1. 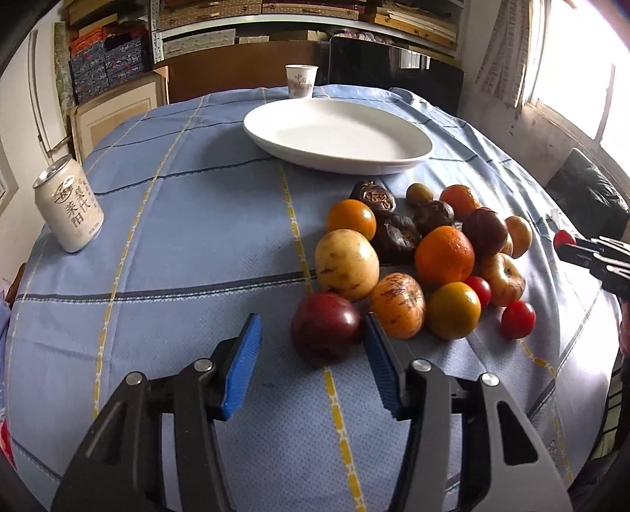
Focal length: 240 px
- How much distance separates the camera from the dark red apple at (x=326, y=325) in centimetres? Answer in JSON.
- {"estimate_cm": 11.3}
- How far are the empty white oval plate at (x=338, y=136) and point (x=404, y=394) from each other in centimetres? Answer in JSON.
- {"estimate_cm": 34.1}
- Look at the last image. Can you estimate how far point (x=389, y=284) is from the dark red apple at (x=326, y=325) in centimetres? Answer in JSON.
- {"estimate_cm": 4.6}
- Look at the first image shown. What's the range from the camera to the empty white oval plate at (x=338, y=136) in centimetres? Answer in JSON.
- {"estimate_cm": 32.1}
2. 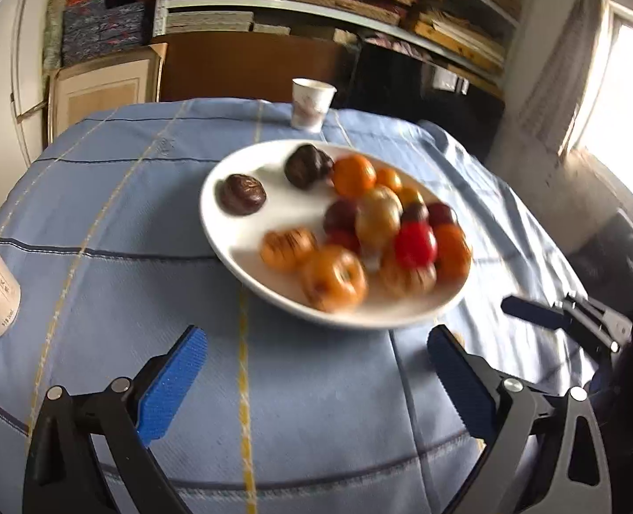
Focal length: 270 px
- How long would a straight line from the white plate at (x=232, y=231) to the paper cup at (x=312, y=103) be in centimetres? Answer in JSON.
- {"estimate_cm": 29.8}
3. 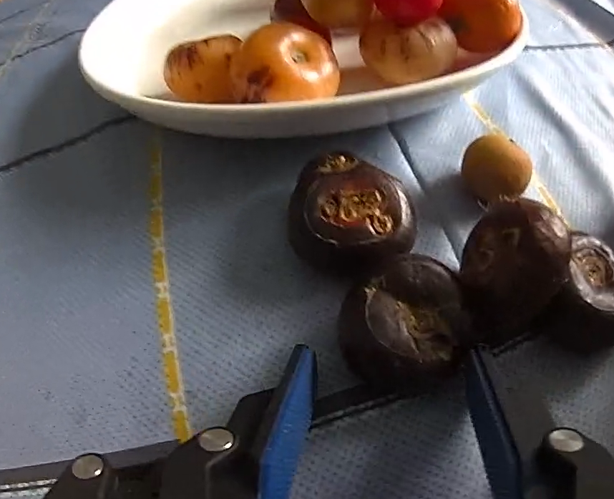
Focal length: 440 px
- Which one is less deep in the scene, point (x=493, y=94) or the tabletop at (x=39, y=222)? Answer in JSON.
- {"estimate": "tabletop at (x=39, y=222)"}
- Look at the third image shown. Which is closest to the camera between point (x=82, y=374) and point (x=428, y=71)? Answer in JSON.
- {"estimate": "point (x=82, y=374)"}
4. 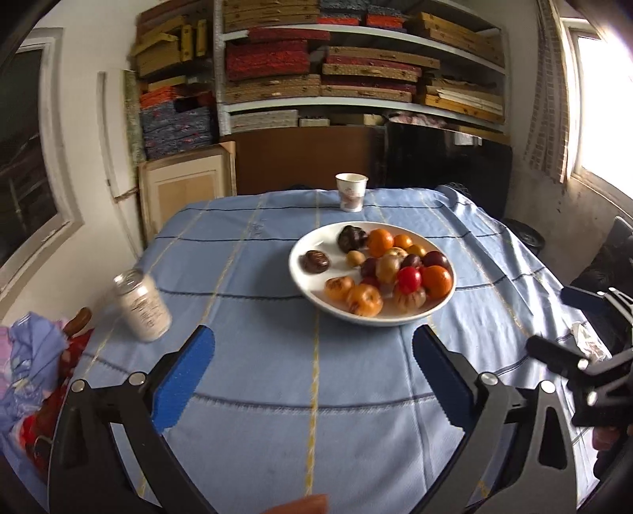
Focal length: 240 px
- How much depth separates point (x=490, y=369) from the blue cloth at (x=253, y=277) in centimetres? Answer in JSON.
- {"estimate_cm": 16.5}
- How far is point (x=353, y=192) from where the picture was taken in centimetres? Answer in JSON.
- {"estimate_cm": 56.2}
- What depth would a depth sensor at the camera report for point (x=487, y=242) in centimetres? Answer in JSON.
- {"estimate_cm": 46.1}
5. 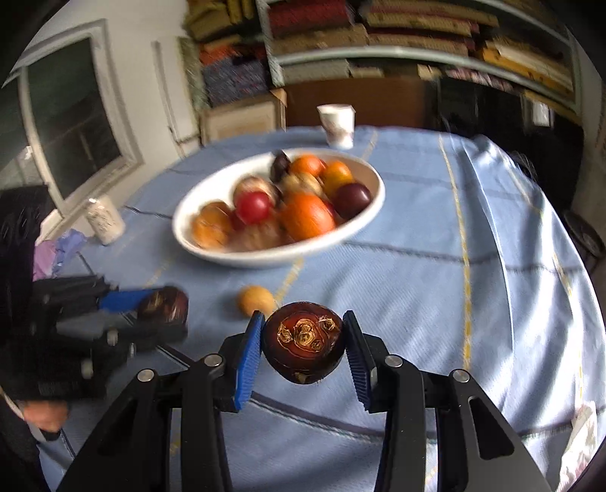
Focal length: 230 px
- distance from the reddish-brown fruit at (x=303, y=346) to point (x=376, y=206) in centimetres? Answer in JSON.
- {"estimate_cm": 15.9}
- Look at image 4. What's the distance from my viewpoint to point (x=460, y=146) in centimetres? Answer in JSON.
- {"estimate_cm": 115.5}
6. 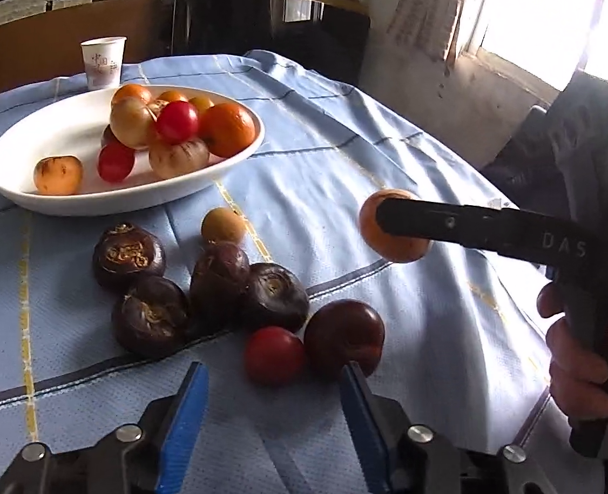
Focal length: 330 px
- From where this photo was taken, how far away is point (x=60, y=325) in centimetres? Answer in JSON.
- {"estimate_cm": 14.1}
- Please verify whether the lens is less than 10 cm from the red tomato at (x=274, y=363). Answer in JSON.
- {"estimate": false}
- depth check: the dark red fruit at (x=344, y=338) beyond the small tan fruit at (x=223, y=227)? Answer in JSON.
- {"estimate": false}
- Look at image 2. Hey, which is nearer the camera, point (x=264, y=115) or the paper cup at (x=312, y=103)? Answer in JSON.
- {"estimate": "paper cup at (x=312, y=103)"}
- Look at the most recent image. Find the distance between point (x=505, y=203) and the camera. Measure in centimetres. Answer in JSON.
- {"estimate_cm": 37.5}
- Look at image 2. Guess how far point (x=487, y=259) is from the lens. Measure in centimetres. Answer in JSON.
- {"estimate_cm": 29.5}
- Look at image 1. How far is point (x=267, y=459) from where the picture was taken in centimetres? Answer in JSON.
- {"estimate_cm": 9.1}
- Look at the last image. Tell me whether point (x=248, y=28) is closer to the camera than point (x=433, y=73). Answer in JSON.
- {"estimate": true}
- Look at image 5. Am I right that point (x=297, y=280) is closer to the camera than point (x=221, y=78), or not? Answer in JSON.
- {"estimate": true}
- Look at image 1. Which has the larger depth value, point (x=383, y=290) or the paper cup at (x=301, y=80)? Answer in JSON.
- {"estimate": "paper cup at (x=301, y=80)"}
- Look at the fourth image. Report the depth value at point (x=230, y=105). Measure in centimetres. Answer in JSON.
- {"estimate_cm": 113.0}
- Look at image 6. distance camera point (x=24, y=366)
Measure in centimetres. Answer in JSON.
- {"estimate_cm": 11.6}
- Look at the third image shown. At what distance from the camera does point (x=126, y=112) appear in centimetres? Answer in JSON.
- {"estimate_cm": 22.1}
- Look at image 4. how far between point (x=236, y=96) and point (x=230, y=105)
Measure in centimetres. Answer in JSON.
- {"estimate_cm": 7.1}
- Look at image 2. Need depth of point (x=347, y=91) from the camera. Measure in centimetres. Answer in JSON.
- {"estimate_cm": 106.6}
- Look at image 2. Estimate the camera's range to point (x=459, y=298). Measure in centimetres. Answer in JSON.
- {"estimate_cm": 18.4}
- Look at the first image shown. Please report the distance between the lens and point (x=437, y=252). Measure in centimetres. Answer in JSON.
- {"estimate_cm": 14.6}
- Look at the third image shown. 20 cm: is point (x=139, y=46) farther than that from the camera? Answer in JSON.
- {"estimate": true}
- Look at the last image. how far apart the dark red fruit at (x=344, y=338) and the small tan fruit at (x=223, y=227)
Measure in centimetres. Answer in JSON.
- {"estimate_cm": 10.1}
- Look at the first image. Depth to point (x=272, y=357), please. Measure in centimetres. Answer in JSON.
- {"estimate_cm": 13.2}
